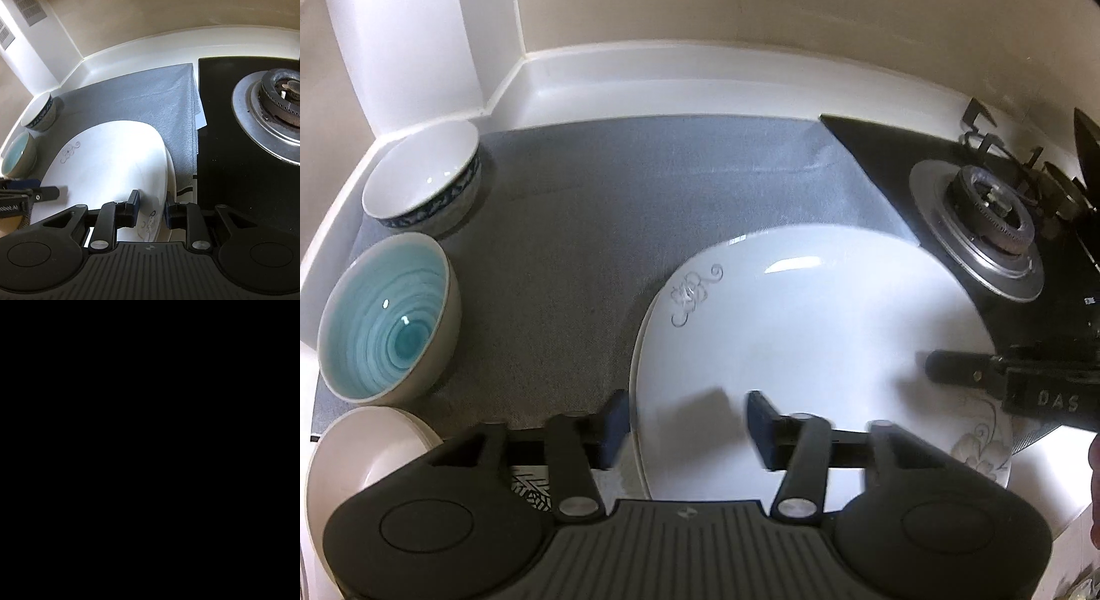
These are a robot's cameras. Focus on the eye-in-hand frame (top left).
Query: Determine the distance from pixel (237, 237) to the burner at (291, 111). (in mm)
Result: Close to 172 millimeters.
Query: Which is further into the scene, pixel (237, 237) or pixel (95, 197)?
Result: Pixel (95, 197) is more distant.
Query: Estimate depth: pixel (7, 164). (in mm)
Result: Its depth is about 323 millimeters.
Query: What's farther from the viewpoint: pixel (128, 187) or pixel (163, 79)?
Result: I'd go with pixel (163, 79).
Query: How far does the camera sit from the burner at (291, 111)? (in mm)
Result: Maybe 144 millimeters.
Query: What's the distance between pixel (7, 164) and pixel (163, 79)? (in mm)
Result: Estimated: 418 millimeters.
